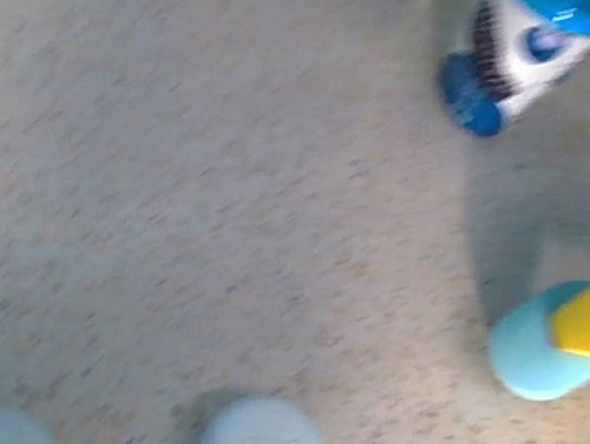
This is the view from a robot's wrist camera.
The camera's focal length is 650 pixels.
<question>How far do you reckon pixel (145, 78) is from pixel (63, 82)?
1. 0.022m
2. 0.006m
3. 0.043m
4. 0.012m</question>
<answer>3</answer>
<question>Measure pixel (560, 290) to pixel (77, 108), straight line.
1. 0.248m
2. 0.177m
3. 0.126m</question>
<answer>1</answer>
<question>From the camera's viewpoint, is pixel (145, 78) closer in than pixel (170, 243)?
1. No
2. Yes</question>
<answer>1</answer>
